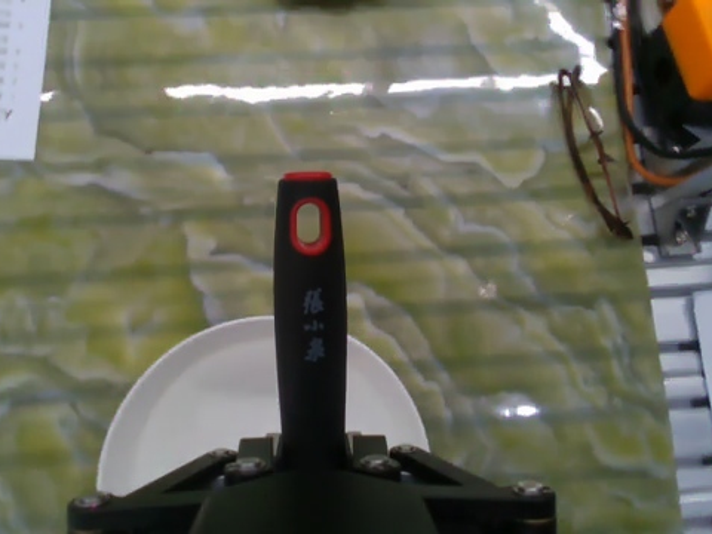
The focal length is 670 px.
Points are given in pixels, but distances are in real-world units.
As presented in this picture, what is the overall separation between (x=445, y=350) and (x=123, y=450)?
224mm

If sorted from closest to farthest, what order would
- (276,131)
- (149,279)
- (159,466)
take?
(159,466), (149,279), (276,131)

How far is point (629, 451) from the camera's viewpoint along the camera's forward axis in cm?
48.1

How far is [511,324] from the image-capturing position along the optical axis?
0.487 meters

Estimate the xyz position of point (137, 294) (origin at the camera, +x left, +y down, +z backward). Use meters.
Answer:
(0.152, 0.019, -0.459)

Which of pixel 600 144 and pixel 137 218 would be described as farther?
pixel 600 144

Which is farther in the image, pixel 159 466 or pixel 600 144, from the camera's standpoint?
pixel 600 144

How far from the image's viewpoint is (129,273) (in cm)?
46.1

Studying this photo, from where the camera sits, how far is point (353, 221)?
488 millimetres

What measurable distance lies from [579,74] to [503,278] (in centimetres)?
17.2

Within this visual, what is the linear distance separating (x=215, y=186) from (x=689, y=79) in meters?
0.341

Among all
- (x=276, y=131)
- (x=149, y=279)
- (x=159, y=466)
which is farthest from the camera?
(x=276, y=131)

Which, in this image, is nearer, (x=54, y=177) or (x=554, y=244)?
(x=54, y=177)

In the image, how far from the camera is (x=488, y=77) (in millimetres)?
519

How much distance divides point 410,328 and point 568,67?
240 mm

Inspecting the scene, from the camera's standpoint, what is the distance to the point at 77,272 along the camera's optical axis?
1.500ft

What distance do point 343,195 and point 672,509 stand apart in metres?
0.318

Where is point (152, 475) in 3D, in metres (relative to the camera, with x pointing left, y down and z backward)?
(0.123, 0.126, -0.402)

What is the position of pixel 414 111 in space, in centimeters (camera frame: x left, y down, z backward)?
(-4.4, -11.7, -50.8)

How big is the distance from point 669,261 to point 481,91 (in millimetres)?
189

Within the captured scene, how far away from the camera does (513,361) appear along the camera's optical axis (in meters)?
0.483

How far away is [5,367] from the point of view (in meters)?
0.440

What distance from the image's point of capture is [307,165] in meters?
0.491
